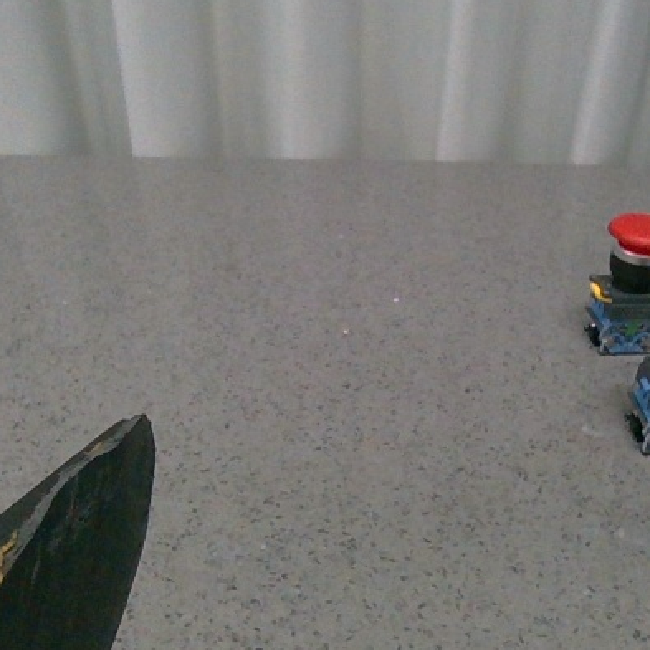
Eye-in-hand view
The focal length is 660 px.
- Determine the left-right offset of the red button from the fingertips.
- Right 14.4 centimetres
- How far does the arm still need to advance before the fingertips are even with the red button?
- About 23.9 centimetres
